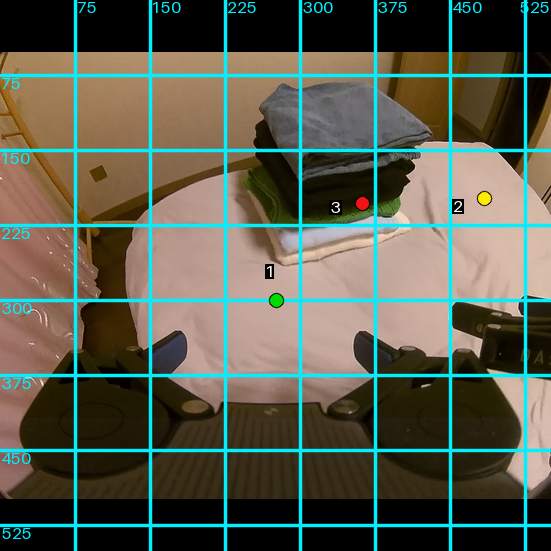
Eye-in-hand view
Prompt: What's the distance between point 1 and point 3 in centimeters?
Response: 22.2 centimetres.

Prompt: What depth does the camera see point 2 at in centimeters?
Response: 56.9 centimetres.

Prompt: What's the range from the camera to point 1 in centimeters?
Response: 44.6 centimetres.

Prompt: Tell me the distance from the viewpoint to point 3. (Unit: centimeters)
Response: 40.7 centimetres.

